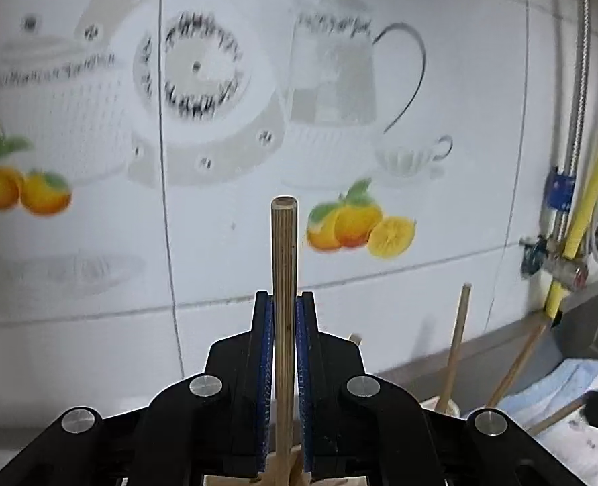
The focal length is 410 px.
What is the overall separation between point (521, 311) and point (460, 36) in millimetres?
341

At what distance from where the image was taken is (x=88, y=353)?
272 mm

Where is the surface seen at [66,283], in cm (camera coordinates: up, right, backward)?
(-3.1, -15.6, -24.7)

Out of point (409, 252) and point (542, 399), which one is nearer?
point (409, 252)

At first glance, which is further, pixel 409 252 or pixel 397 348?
pixel 397 348

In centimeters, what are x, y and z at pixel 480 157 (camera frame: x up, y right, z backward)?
(7.4, 16.5, -34.3)

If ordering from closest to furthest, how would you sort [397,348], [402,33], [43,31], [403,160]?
1. [43,31]
2. [402,33]
3. [403,160]
4. [397,348]

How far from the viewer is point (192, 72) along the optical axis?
23.0cm

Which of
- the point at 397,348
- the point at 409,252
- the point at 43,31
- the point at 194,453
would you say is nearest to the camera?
the point at 194,453

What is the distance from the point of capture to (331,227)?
30.9cm

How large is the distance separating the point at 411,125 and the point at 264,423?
27.5 cm

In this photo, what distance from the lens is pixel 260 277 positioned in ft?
0.99

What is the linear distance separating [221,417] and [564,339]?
1.966 feet

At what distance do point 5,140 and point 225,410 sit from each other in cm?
22.3

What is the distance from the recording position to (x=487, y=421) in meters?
0.07

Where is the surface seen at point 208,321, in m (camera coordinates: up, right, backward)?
(-0.059, -0.067, -0.299)

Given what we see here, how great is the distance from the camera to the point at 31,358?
0.26m

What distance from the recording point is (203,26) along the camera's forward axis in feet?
0.73

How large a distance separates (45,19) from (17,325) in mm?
207

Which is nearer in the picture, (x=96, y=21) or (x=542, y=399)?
(x=96, y=21)

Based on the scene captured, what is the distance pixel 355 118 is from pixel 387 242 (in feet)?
0.35

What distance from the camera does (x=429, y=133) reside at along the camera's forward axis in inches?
12.30

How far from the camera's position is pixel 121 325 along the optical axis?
274 millimetres
